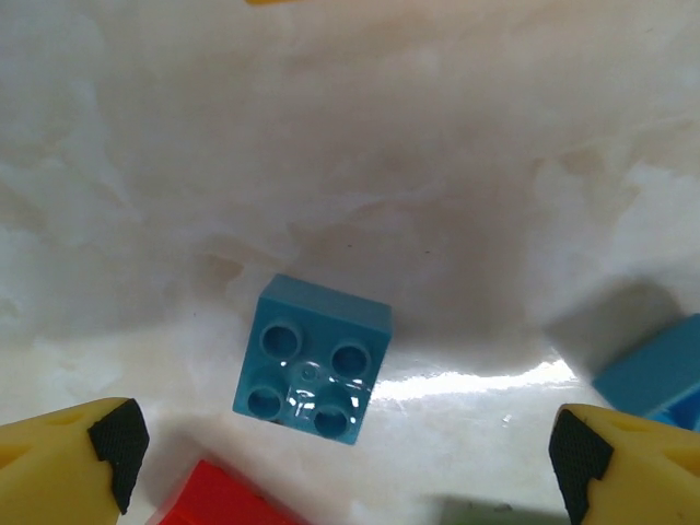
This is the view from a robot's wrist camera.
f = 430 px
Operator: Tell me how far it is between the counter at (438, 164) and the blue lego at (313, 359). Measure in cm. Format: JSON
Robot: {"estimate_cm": 5.7}
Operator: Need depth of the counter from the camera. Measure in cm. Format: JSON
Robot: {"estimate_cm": 10.7}
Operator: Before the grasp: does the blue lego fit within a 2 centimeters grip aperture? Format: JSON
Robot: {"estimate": false}
